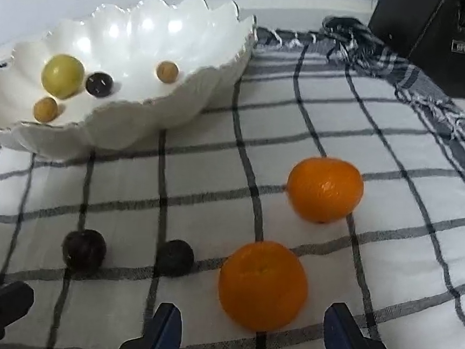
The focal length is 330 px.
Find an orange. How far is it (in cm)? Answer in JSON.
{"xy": [263, 279], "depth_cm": 15.1}
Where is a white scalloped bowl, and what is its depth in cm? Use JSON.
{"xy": [210, 46], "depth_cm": 31.4}
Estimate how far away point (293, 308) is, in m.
0.151
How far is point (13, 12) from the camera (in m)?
0.296
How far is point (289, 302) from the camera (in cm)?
15.0
